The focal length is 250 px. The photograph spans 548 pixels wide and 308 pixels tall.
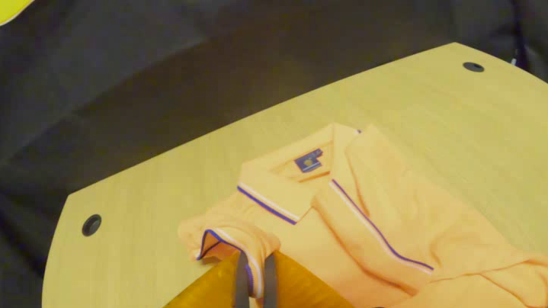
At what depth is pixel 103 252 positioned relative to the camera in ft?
0.913

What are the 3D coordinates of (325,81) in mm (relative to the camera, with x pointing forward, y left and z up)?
(473, -108, 166)

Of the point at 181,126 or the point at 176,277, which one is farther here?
the point at 181,126

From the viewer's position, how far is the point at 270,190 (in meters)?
0.296

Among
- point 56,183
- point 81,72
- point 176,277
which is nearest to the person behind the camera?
point 176,277

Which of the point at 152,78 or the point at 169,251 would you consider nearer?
the point at 169,251

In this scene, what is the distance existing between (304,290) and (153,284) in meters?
0.227

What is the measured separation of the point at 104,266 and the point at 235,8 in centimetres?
50.9

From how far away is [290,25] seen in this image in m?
0.372

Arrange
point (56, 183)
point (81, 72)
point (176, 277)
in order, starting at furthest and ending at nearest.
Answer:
point (56, 183) > point (81, 72) > point (176, 277)

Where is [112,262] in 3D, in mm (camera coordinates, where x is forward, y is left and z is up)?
(262, 228, -182)

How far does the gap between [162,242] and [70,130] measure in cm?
34.0

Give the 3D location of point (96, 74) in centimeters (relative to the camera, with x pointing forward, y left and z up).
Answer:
(32.6, 31.3, 16.0)

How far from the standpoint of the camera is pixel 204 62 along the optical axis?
38.6cm

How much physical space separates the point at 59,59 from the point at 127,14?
0.161 m

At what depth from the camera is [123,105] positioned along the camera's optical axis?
0.382 metres

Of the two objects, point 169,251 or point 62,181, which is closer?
point 169,251

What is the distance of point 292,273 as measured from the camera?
11.7cm

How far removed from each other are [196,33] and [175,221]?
33.9 cm

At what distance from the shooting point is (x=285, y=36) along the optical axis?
0.390m

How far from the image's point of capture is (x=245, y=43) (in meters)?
0.384

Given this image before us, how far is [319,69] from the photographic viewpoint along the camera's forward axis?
45.2 cm

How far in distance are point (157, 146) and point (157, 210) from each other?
0.591ft
